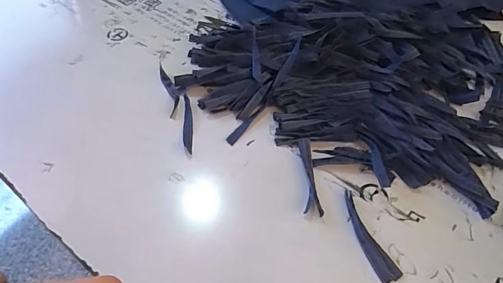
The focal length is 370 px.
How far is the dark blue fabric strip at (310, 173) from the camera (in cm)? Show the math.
Edges: (304, 138), (319, 216)
Physical size ≈ 8.0 cm
Size in pixels = √((319 − 304)² + (216 − 138)²) = 79 px
Distance from the camera = focal length × physical size / size in pixels = 370 × 8.0 / 79 = 37.5 cm
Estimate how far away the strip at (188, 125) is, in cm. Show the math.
Edges: (188, 96), (188, 155)
Physical size ≈ 6.5 cm
Size in pixels = 155 − 96 = 59 px
Distance from the camera = focal length × physical size / size in pixels = 370 × 6.5 / 59 = 40.8 cm
